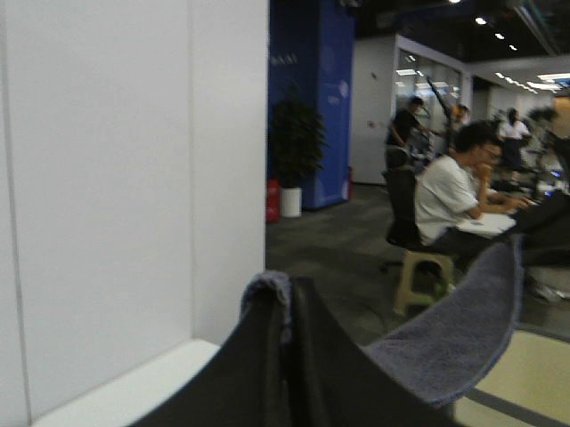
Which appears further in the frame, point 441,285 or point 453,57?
point 453,57

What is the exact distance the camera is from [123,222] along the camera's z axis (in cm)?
96.3

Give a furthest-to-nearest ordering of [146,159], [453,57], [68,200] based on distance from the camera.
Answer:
[453,57], [146,159], [68,200]

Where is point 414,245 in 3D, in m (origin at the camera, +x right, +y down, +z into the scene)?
(0.896, 0.356, 3.010)

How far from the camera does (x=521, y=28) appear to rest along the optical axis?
6.36 m

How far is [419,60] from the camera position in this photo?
7.03 metres

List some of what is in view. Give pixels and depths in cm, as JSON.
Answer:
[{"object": "potted plant", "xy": [293, 147], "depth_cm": 589.2}, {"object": "seated person", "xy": [451, 191], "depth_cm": 273.5}]

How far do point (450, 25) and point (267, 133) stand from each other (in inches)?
132.79

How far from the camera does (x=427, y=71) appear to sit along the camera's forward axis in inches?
276.25

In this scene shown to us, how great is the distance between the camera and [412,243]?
10.089ft

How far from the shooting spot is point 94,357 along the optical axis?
0.94 m

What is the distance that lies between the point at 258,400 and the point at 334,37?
6556mm

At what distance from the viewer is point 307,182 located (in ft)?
20.72

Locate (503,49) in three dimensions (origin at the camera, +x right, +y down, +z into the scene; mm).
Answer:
(3239, -2129, 6523)

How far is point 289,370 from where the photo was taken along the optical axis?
10.3cm

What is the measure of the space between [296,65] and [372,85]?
1778 millimetres

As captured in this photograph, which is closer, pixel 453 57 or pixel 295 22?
pixel 295 22

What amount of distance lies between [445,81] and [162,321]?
6826 millimetres
